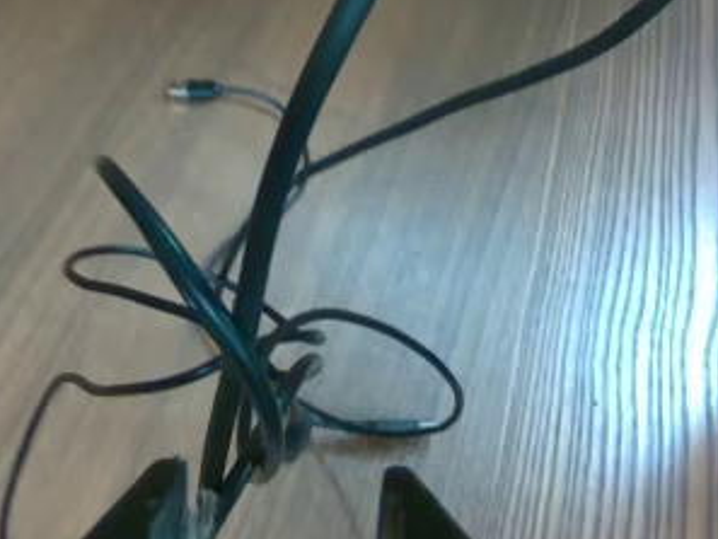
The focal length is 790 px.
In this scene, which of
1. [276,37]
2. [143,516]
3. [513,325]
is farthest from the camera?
[276,37]

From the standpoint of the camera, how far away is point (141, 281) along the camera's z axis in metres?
0.421

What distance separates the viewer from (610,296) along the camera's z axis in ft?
1.625

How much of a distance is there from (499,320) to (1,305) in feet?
0.905

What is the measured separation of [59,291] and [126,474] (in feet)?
0.346

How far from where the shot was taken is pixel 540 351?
0.463 meters

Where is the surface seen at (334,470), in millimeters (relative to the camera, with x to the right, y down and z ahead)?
(-13, 100, 398)

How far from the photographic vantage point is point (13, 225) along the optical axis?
0.417 m

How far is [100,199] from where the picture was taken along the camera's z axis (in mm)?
440

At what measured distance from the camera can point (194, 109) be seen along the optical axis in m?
0.488

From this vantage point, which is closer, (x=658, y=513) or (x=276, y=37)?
(x=658, y=513)

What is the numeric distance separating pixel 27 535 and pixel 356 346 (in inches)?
7.40

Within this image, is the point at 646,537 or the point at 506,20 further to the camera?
the point at 506,20

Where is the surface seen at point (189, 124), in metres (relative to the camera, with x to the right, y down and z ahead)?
(-0.107, -0.091, 0.481)

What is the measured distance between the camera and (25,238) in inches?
16.38

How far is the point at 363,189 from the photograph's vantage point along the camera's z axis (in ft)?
1.605

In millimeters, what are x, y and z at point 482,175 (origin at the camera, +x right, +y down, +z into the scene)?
(79, -62, 519)

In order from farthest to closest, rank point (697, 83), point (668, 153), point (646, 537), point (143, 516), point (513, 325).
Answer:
point (697, 83), point (668, 153), point (513, 325), point (646, 537), point (143, 516)

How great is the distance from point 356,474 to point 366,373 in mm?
55

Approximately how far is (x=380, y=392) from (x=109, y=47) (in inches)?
11.17

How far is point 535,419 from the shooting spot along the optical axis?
0.441m

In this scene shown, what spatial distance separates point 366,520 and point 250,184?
0.203 m

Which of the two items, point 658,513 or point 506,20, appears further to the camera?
point 506,20
